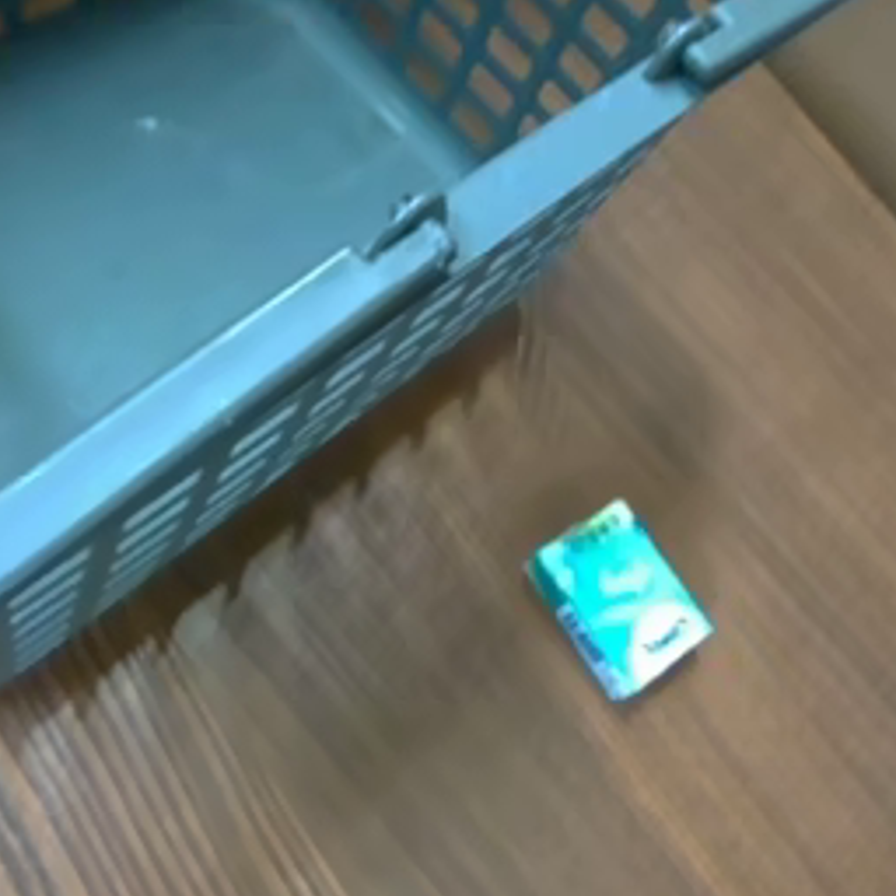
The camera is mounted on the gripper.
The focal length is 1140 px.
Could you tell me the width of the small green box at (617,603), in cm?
7.4 centimeters
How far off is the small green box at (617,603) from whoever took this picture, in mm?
493 millimeters
